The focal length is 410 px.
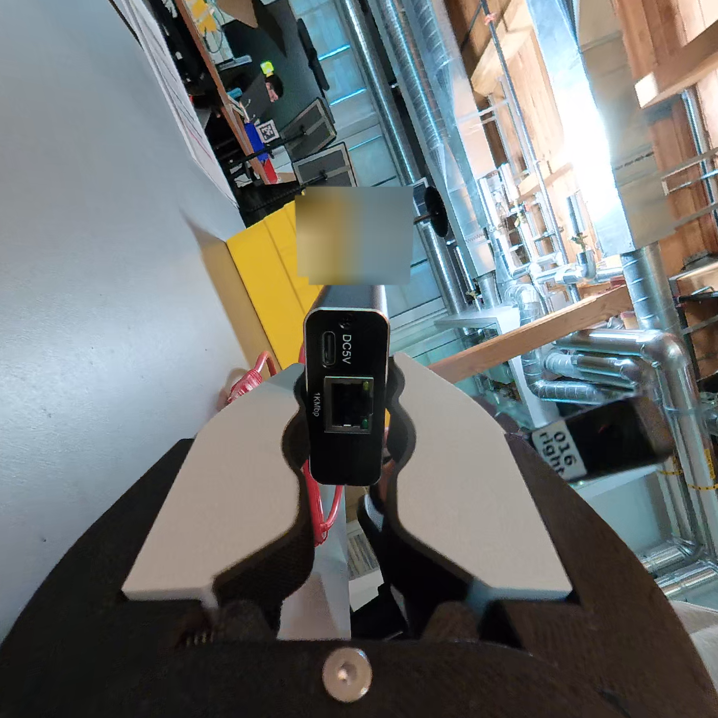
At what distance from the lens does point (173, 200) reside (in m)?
0.335

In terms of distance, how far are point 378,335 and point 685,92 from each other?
3.788 meters

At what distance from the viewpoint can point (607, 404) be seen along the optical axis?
0.864 ft

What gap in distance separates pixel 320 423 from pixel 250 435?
0.026 metres

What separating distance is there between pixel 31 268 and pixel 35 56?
14.2 centimetres

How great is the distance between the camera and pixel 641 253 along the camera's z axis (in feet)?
8.527

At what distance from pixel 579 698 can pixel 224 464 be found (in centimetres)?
6.9

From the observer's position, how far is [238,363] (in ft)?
1.014

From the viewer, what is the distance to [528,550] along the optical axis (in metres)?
0.066

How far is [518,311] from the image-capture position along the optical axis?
445.9 centimetres

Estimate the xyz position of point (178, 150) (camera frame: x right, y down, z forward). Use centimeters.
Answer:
(-18.8, -21.2, 44.6)

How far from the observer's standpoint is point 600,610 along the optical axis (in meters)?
0.058

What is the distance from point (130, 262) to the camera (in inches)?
7.97

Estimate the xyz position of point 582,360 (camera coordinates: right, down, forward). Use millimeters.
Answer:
(1764, 34, 3285)

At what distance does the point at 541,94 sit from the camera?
413.3cm

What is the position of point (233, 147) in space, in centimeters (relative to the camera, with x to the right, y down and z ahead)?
(-105.4, -173.4, 360.2)
